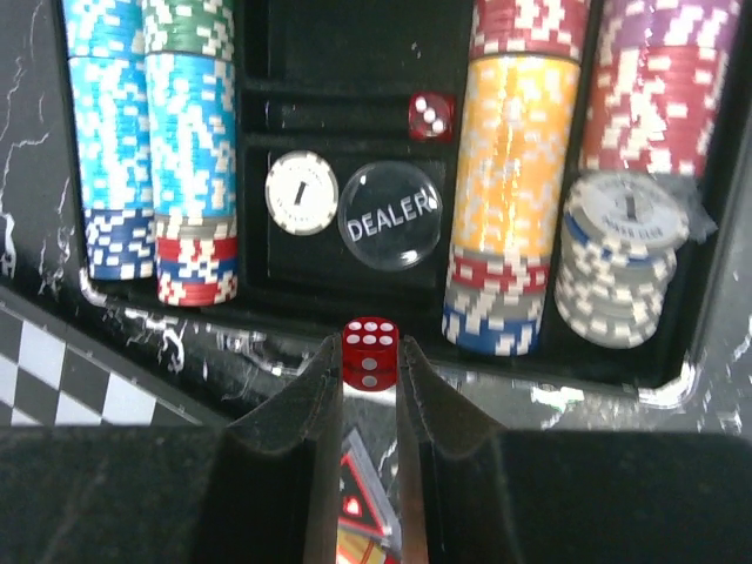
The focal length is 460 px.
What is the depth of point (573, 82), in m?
0.16
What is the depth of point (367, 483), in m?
0.26
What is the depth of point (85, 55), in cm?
20.3
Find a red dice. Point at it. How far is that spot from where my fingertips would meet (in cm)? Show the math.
Where the fingertips would meet: at (371, 348), depth: about 14.9 cm
Red dice: at (369, 337), depth: about 14.4 cm
Forward = object depth - fingertip depth = 14.4 - 14.9 = -0.5 cm
Right of the fingertips: about -0.1 cm
Down from the fingertips: about -0.4 cm
Total distance = sqrt(forward^2 + right^2 + down^2) = sqrt((-0.5)^2 + (-0.1)^2 + (-0.4)^2) = 0.6 cm
